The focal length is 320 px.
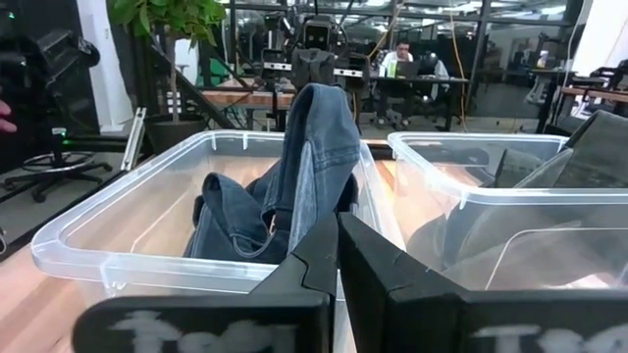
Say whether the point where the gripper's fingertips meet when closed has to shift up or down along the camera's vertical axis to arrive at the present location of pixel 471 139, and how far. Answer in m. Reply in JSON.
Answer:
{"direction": "up", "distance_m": 0.066}

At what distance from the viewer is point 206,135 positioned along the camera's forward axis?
0.367 meters

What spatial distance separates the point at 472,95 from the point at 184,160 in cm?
544.4

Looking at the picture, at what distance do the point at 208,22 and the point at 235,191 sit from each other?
1.312 ft

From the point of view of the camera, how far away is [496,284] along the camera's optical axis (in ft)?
0.946

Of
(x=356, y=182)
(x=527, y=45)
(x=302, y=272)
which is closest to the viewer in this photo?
(x=302, y=272)

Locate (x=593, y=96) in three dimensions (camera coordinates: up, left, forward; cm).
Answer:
(87.7, -304.3, 343.3)

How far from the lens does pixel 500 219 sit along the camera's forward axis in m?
0.251

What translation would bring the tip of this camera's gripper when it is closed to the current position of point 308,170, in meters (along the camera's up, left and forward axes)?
(0.023, 0.014, 0.101)

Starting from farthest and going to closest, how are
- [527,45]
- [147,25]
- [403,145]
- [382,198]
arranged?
[527,45] > [147,25] > [403,145] > [382,198]

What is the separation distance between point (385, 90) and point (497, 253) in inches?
200.21

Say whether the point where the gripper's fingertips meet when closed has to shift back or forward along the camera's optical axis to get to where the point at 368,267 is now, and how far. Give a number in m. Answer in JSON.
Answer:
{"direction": "back", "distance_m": 0.039}

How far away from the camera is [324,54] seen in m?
0.537

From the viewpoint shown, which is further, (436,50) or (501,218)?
(436,50)

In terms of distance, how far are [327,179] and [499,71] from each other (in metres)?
5.607

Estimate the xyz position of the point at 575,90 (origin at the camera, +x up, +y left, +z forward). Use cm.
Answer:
(98.8, -299.5, 360.5)

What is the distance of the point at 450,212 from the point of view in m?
0.253

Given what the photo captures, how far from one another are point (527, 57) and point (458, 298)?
5.846m

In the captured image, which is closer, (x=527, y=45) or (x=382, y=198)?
(x=382, y=198)

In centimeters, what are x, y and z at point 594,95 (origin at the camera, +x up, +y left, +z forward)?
(88.0, -302.8, 340.4)

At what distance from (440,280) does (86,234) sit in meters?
0.204

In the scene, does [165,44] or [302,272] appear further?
[165,44]

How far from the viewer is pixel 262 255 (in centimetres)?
23.6

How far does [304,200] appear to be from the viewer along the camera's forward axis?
20.0 centimetres

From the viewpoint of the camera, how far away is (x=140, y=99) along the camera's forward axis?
685 millimetres

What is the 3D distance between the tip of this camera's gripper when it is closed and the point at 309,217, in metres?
0.096

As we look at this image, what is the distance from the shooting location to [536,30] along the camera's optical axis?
4523 millimetres
